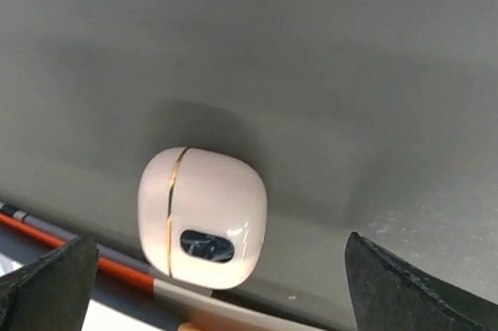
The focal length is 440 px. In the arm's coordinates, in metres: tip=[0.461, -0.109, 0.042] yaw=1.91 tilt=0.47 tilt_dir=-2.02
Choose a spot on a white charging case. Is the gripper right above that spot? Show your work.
White charging case: at (201, 198)
Going straight down, the gripper lands at: (220, 244)
Gap right in the image ≈ -0.006 m
Gap up in the image ≈ 0.018 m
Image right, in the arm's axes = (cos(yaw), sin(yaw)) = (cos(1.91), sin(1.91)) = (-0.333, 0.943)
Image up, in the arm's axes = (-sin(yaw), cos(yaw)) = (-0.943, -0.333)
Move = gap right · image right + gap up · image up = -0.006 · (-0.333, 0.943) + 0.018 · (-0.943, -0.333) = (-0.015, -0.012) m
Goal = tip + move = (0.461, -0.109) + (-0.015, -0.012) = (0.446, -0.121) m
Length of the move = √((-0.015)² + (-0.012)²) = 0.019 m
Lined up (within 0.02 m)? 0.019 < 0.02, so yes
